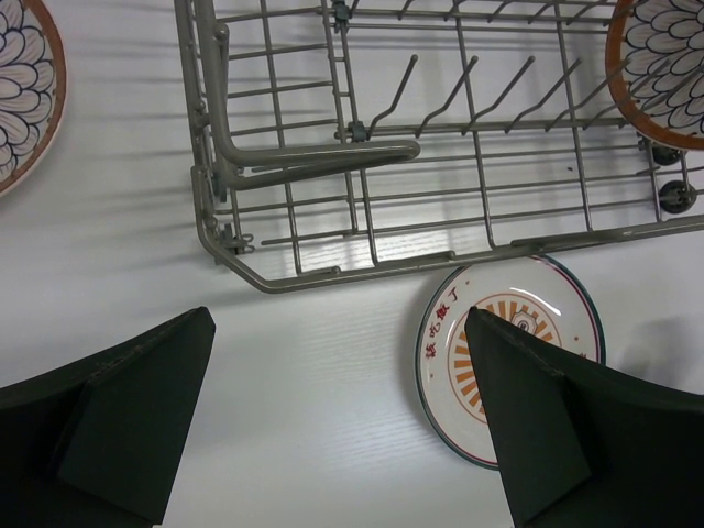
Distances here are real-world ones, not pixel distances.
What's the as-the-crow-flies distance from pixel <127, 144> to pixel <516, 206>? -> roughly 33.8 centimeters
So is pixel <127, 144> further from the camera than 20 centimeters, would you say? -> yes
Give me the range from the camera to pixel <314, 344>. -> roughly 35.6 centimeters
